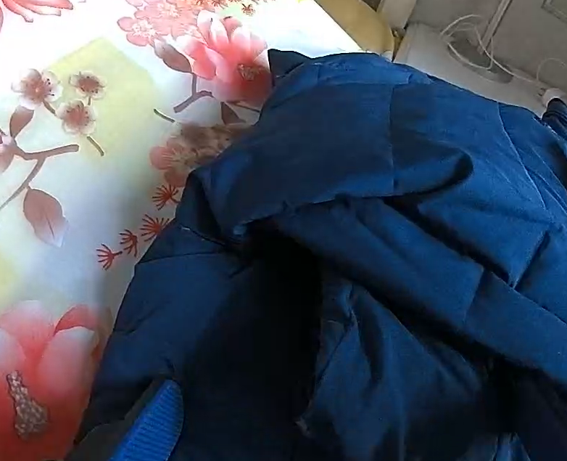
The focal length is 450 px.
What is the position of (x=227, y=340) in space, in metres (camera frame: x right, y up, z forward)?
(-0.015, -0.029, 0.117)

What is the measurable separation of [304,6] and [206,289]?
0.851 feet

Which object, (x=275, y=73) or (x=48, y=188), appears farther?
(x=275, y=73)

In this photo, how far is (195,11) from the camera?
0.769ft

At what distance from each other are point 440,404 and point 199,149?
0.14 m

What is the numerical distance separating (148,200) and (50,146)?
1.78 inches

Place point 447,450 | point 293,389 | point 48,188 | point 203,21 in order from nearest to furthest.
point 447,450 < point 293,389 < point 48,188 < point 203,21

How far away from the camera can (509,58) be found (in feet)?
2.74

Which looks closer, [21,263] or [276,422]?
[276,422]

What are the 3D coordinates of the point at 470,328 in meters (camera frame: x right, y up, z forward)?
(0.045, -0.023, 0.099)

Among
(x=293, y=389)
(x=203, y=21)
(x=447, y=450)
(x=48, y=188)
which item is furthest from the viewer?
(x=203, y=21)

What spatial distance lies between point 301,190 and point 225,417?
6.2 centimetres

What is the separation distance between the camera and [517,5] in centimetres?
75.7

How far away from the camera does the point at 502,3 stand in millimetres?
749

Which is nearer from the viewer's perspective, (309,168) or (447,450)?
(447,450)

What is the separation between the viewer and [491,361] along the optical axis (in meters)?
0.10

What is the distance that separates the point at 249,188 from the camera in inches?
4.97

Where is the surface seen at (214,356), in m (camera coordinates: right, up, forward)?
(-0.019, -0.033, 0.115)

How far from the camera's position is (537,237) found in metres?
0.11

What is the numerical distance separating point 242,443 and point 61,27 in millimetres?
191

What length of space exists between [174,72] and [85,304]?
12.4 cm

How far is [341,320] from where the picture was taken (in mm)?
102

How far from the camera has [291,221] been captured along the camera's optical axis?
0.11m
